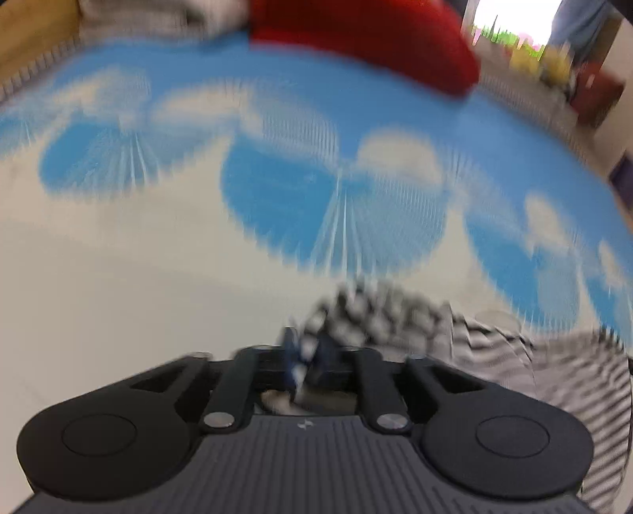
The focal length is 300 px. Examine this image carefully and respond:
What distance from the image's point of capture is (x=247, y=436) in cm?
5.4

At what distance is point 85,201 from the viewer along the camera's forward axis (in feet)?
0.723

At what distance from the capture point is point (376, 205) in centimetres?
29.3

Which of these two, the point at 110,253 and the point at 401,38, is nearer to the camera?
the point at 110,253

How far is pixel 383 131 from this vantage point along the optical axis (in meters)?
0.386

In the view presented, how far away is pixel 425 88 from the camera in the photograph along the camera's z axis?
0.558m

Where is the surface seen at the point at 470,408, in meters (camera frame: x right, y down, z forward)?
(0.040, 0.036, 0.058)

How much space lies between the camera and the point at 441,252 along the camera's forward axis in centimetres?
28.1

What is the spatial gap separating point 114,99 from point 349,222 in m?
0.391

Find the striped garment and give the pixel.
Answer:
[514,356]

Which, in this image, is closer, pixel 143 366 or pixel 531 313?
pixel 143 366

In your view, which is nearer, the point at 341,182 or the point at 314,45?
the point at 341,182

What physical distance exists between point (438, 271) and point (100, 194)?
0.338m

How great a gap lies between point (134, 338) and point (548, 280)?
1.533 feet

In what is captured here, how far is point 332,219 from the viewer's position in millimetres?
268

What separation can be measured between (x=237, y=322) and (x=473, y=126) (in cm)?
59.8

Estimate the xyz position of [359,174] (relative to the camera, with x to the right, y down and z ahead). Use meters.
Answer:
(0.056, -0.097, 0.315)

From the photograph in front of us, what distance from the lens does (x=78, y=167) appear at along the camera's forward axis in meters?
0.238
